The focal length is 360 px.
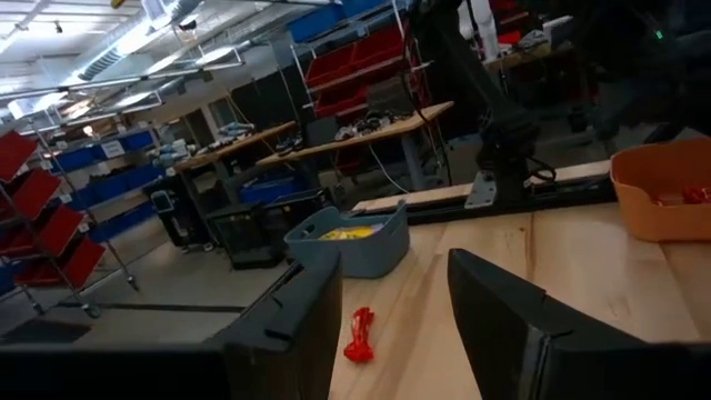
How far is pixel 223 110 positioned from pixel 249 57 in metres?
0.743

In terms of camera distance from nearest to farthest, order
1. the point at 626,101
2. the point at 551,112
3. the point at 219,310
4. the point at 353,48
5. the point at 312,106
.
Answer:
the point at 626,101 → the point at 219,310 → the point at 551,112 → the point at 353,48 → the point at 312,106

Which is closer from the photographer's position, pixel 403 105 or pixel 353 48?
pixel 403 105

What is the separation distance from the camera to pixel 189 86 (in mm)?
4766

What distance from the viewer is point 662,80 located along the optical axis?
372 millimetres

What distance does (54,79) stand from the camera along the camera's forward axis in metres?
4.296

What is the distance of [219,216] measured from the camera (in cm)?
304.6

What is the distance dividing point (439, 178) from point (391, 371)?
10.345ft

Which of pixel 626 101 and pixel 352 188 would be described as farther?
pixel 352 188

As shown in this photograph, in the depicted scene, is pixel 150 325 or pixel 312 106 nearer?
pixel 150 325

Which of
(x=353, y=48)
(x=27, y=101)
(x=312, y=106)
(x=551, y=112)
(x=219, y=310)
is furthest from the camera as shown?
(x=27, y=101)

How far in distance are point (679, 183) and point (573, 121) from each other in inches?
103.92

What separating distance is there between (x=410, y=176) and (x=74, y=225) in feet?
9.446

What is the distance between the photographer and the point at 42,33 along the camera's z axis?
384.4 centimetres

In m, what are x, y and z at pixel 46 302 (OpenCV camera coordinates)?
(-3.155, 1.011, 3.603)

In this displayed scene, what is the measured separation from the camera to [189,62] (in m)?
4.710

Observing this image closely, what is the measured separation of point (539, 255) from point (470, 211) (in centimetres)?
17.7

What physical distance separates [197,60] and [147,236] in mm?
2341

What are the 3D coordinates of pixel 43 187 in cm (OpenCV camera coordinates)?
(-250.4, -12.6, 283.8)

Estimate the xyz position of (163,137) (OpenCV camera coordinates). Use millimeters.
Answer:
(-2521, -855, 4650)

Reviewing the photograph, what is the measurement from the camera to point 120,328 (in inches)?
107.39

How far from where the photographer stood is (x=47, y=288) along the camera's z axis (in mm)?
3109

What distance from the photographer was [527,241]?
0.514m
